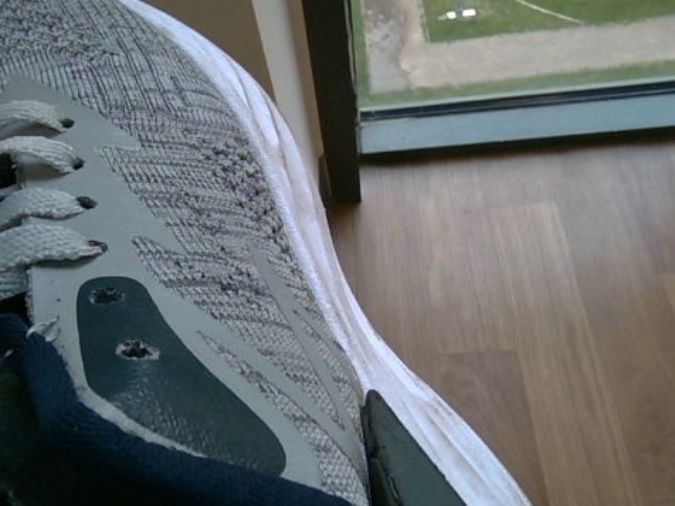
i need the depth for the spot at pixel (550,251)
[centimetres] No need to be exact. 82 cm
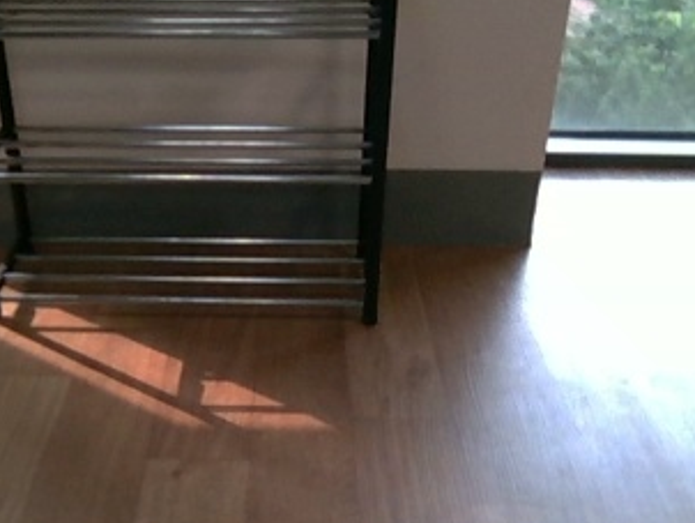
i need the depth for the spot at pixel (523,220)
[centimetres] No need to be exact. 134 cm
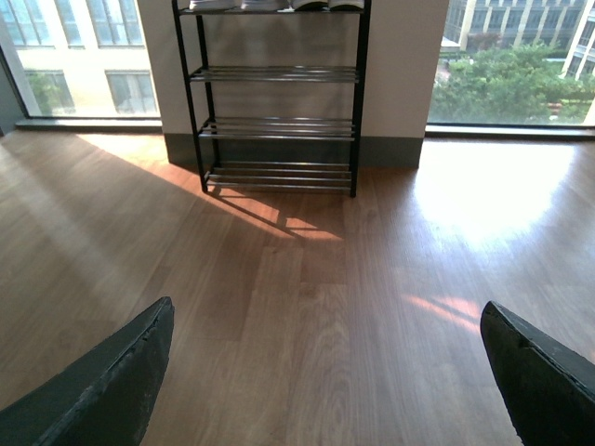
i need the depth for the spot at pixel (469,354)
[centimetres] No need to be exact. 68 cm
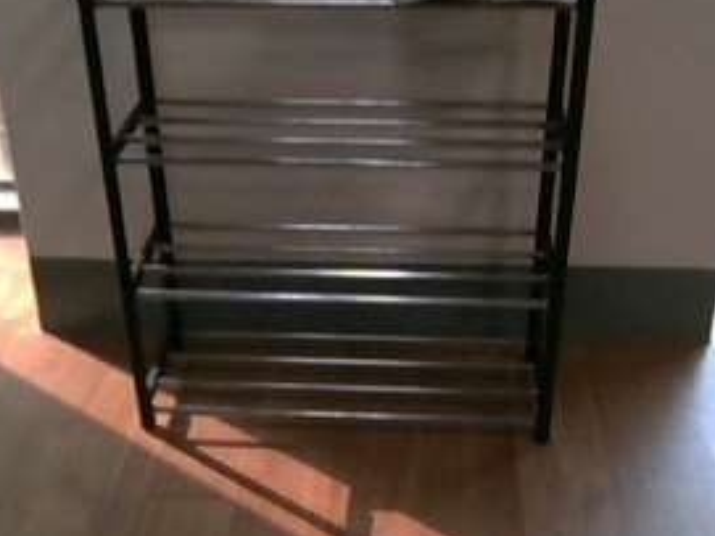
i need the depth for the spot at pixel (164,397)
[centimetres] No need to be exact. 123 cm
